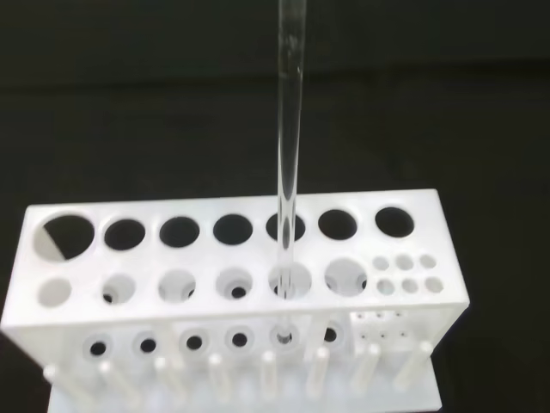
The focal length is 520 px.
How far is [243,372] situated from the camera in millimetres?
321

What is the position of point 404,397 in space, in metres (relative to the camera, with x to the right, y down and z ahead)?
(0.075, 0.114, 0.314)

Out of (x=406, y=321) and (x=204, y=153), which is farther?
(x=204, y=153)

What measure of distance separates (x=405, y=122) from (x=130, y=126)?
0.23 metres

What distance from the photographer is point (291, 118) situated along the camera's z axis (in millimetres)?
187

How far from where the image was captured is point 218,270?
26.8 centimetres

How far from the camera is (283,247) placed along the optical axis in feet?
0.84

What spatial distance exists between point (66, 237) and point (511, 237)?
0.994 feet

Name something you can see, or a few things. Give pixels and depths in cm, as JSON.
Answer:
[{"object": "rod", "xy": [290, 129], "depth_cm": 19.0}]

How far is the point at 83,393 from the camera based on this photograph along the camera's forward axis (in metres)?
0.29

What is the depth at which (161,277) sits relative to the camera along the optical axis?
265 mm

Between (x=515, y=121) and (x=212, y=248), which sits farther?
(x=515, y=121)

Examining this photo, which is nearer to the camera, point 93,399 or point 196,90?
point 93,399

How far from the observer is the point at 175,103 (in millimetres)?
455

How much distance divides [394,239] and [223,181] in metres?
0.17

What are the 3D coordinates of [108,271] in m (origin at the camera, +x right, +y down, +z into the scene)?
(-0.085, 0.033, 0.266)

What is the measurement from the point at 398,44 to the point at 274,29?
120 millimetres

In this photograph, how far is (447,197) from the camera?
0.41 metres
